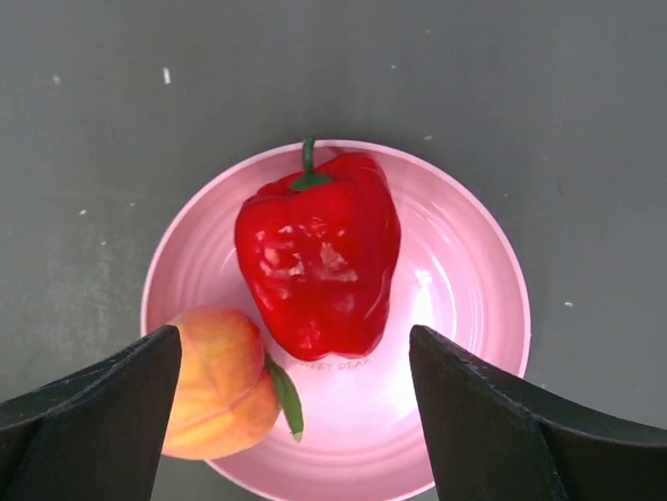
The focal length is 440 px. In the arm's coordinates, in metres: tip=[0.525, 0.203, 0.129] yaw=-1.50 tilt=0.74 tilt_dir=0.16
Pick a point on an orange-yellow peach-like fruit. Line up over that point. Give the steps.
Orange-yellow peach-like fruit: at (226, 407)
Where the gripper would land: (302, 311)
Gap right in the image ~ -0.032 m
Gap up in the image ~ -0.042 m
Image right, in the arm's axes = (cos(yaw), sin(yaw)) = (cos(-1.50), sin(-1.50)) = (0.071, -0.997)
Image up, in the arm's axes = (-sin(yaw), cos(yaw)) = (0.997, 0.071)
Move = gap right * image right + gap up * image up = -0.032 * (0.071, -0.997) + (-0.042) * (0.997, 0.071) = (-0.044, 0.029) m
Goal = tip + move = (0.525, 0.203) + (-0.044, 0.029) = (0.481, 0.232) m
Length of the move = sqrt((-0.044)**2 + 0.029**2) = 0.053 m
Lined up before moving (within 0.02 m)? 0.053 >= 0.02, so no
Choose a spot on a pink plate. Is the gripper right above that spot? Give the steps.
Pink plate: at (362, 457)
Where the gripper would land: (302, 311)
Gap right in the image ~ 0.030 m
Gap up in the image ~ -0.098 m
Image right, in the arm's axes = (cos(yaw), sin(yaw)) = (cos(-1.50), sin(-1.50)) = (0.071, -0.997)
Image up, in the arm's axes = (-sin(yaw), cos(yaw)) = (0.997, 0.071)
Move = gap right * image right + gap up * image up = 0.030 * (0.071, -0.997) + (-0.098) * (0.997, 0.071) = (-0.096, -0.037) m
Goal = tip + move = (0.525, 0.203) + (-0.096, -0.037) = (0.429, 0.166) m
Length of the move = sqrt((-0.096)**2 + (-0.037)**2) = 0.103 m
Lined up (within 0.02 m)? 0.103 >= 0.02, so no
